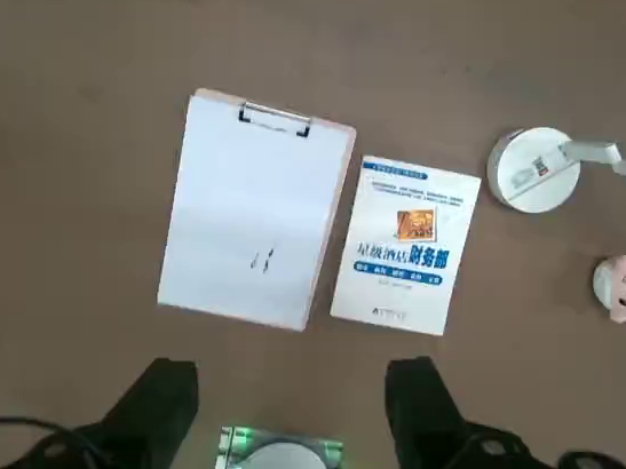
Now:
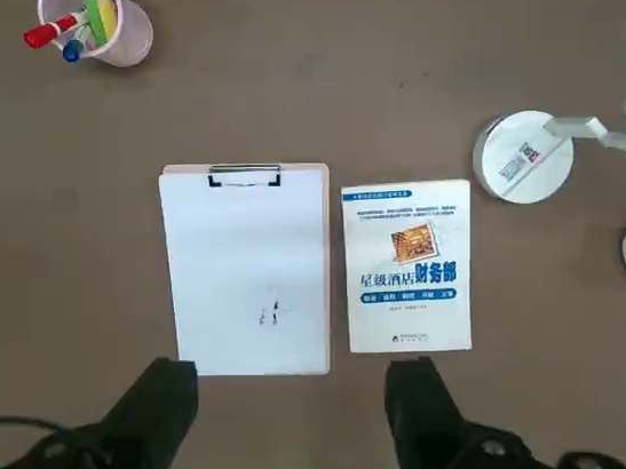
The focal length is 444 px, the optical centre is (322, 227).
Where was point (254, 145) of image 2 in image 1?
[292, 93]
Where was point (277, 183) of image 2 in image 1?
[305, 135]
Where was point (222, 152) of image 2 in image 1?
[259, 91]
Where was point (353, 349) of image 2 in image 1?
[333, 312]
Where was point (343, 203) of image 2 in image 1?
[362, 169]
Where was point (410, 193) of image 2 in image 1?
[425, 177]
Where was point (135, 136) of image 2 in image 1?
[176, 51]
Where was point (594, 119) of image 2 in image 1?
[613, 145]
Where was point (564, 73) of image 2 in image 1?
[587, 104]
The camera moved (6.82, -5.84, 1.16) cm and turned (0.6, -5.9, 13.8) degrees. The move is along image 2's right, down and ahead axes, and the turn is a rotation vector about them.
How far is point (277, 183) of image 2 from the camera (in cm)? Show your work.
Match in image 1: (305, 135)
Lens distortion: small
With the camera's turn undone = (305, 135) rotated by (-0.6, 5.9, -13.8) degrees = (329, 141)
Disparity in x = 329 − 277 = 52 px
Pixels from centre = 329 − 322 = 7 px
Depth = (focal length × move right − pixels from centre × move ahead) ÷ disparity = (444 × 6.82 − 7 × 1.16) ÷ 52 = (3028.08 − 8.12) ÷ 52 = 3019.96 ÷ 52 = 58.1 cm
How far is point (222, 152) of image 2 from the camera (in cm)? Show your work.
Match in image 1: (259, 91)
Lens distortion: small
With the camera's turn undone = (259, 91) rotated by (-0.6, 5.9, -13.8) degrees = (275, 111)
Disparity in x = 275 − 222 = 53 px
Pixels from centre = 275 − 322 = -47 px
Depth = (focal length × move right − pixels from centre × move ahead) ÷ disparity = (444 × 6.82 − (-47) × 1.16) ÷ 53 = (3028.08 − (-54.52)) ÷ 53 = 3082.6 ÷ 53 = 58.2 cm
